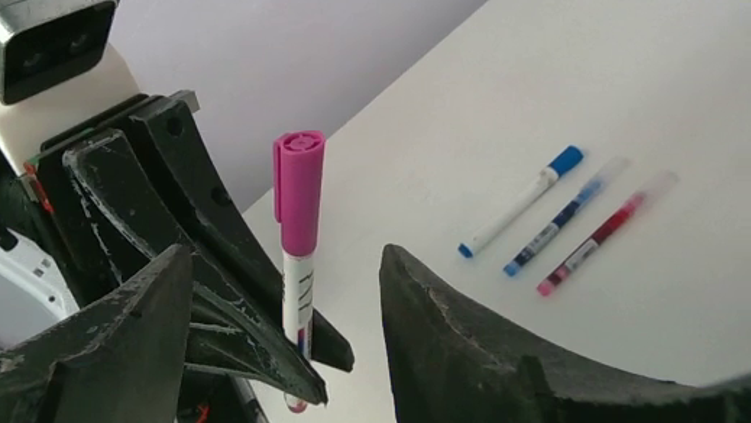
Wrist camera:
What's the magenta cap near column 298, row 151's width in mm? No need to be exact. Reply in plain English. The physical width of the magenta cap near column 298, row 151 comes out to 13 millimetres.
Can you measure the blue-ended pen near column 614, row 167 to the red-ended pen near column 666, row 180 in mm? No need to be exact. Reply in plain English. The blue-ended pen near column 614, row 167 and the red-ended pen near column 666, row 180 sit about 45 millimetres from each other.
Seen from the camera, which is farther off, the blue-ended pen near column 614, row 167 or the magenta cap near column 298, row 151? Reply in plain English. Out of the blue-ended pen near column 614, row 167 and the magenta cap near column 298, row 151, the one further from the camera is the blue-ended pen.
